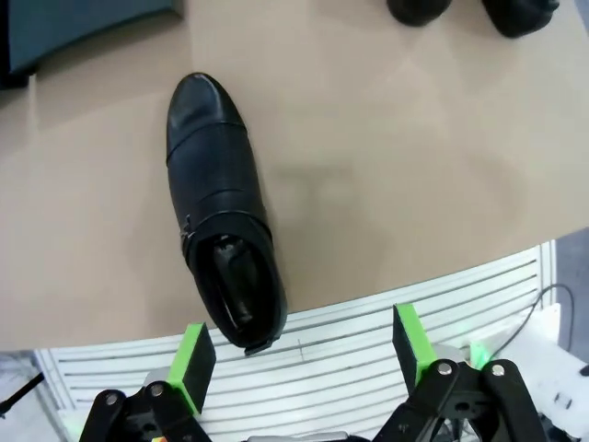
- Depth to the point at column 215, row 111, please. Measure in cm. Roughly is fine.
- 30 cm.
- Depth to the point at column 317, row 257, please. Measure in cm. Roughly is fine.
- 36 cm.
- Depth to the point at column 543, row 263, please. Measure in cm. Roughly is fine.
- 53 cm.
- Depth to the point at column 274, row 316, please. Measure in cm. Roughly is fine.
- 27 cm.
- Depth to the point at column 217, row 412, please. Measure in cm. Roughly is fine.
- 52 cm.
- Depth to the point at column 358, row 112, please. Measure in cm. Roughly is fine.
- 35 cm.
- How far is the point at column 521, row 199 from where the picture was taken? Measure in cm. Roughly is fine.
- 37 cm.
